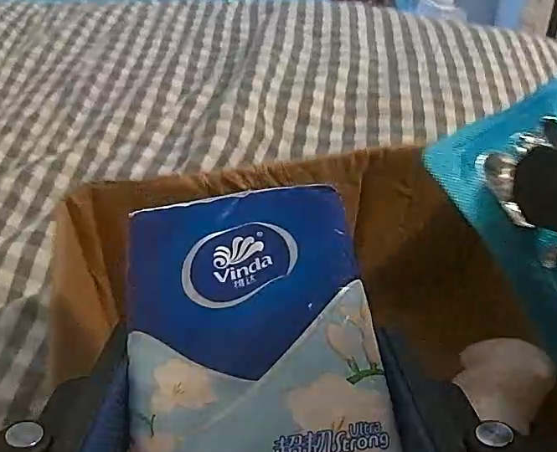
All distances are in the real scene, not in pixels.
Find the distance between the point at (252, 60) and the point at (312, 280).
About 38.7 cm
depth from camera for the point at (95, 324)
About 18.9 cm
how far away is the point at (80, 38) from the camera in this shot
About 48.8 cm
